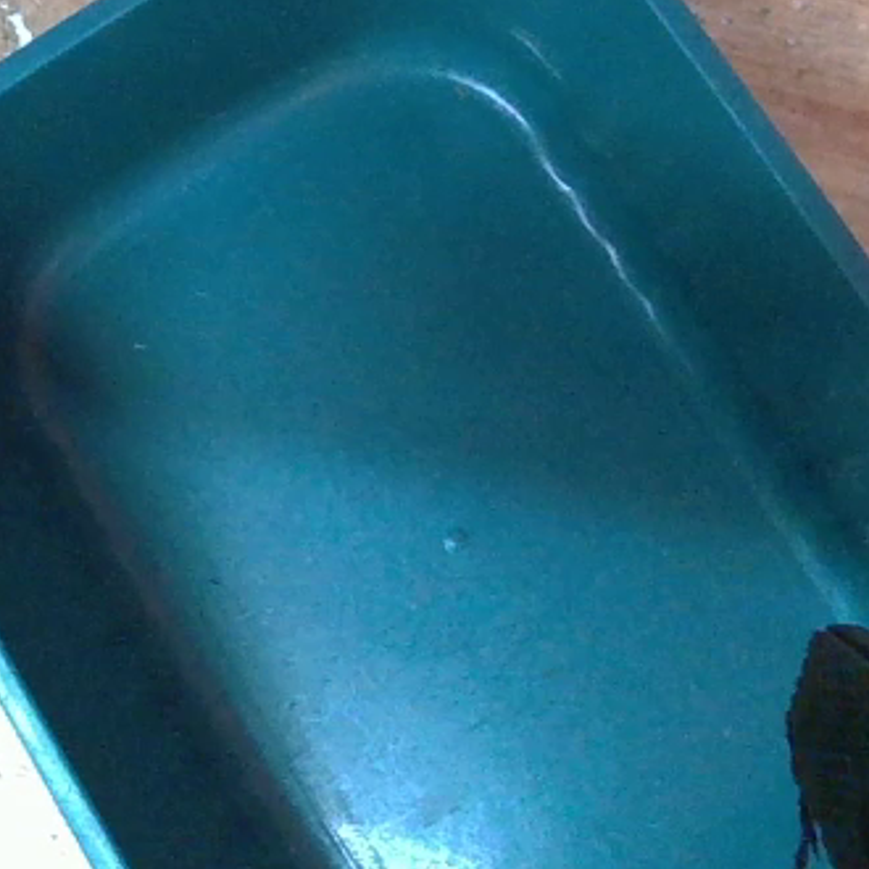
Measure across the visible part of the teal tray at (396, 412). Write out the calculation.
Actual span ~ 16.2 cm
Edge pixels: (29, 749), (858, 247)
Span in pixels = sqrt((858 - 29)**2 + (749 - 247)**2) = 969 px
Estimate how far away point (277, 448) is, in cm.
23.6
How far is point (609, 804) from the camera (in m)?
0.22
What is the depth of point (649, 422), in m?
0.23
